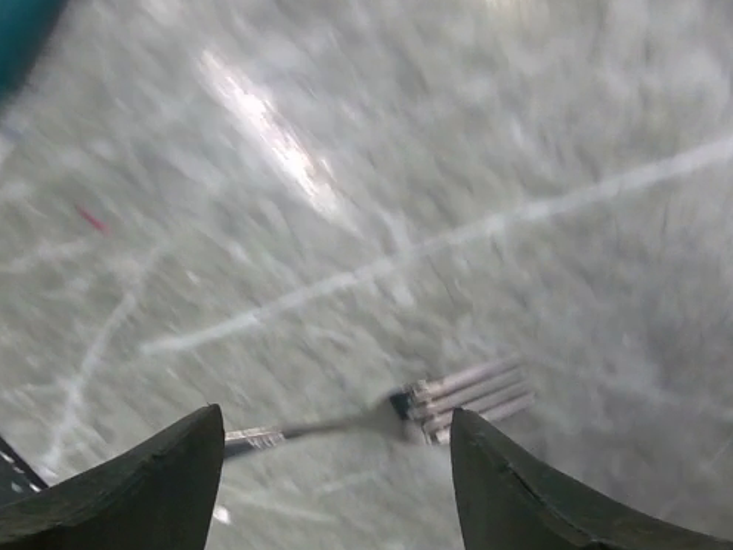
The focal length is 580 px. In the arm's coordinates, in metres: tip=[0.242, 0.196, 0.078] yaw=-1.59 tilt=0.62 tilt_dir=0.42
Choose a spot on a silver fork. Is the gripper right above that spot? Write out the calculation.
Silver fork: pixel (413, 414)
Where the gripper would land: (396, 346)
Gap right in the picture ≈ 0.006 m
Gap up in the picture ≈ -0.026 m
Picture right, in the arm's axes = (cos(yaw), sin(yaw)) = (cos(-1.59), sin(-1.59)) = (-0.019, -1.000)
Picture up, in the arm's axes = (-sin(yaw), cos(yaw)) = (1.000, -0.019)
Move = gap right × picture right + gap up × picture up = 0.006 × (-0.019, -1.000) + (-0.026) × (1.000, -0.019) = (-0.026, -0.006) m
Target = tip + move = (0.242, 0.196) + (-0.026, -0.006) = (0.216, 0.190) m
Length of the move = √((-0.026)² + (-0.006)²) = 0.027 m
Lined up (within 0.02 m)? 0.027 ≥ 0.02, so no
